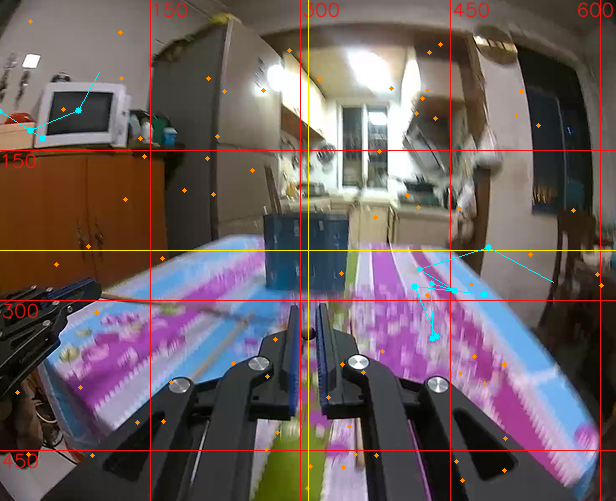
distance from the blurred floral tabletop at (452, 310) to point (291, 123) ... 276 cm
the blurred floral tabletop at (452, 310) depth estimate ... 37 cm
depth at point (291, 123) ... 263 cm
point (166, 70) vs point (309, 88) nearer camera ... Point (166, 70)
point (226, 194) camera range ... 107 cm
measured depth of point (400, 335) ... 31 cm
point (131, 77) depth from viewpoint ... 94 cm
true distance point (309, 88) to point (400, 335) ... 312 cm
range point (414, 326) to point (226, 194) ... 97 cm
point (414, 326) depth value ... 33 cm
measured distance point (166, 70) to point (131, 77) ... 22 cm
